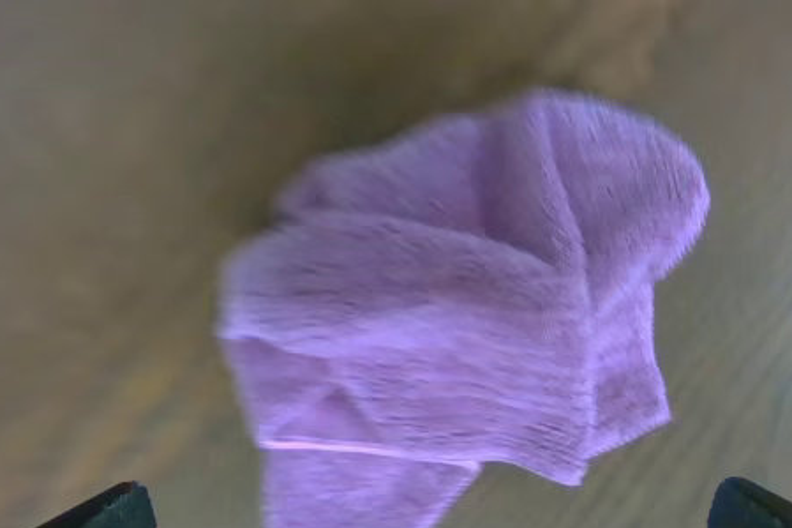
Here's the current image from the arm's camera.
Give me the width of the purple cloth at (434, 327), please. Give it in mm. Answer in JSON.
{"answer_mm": 186}
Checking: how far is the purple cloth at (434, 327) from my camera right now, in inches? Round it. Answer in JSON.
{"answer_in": 7}
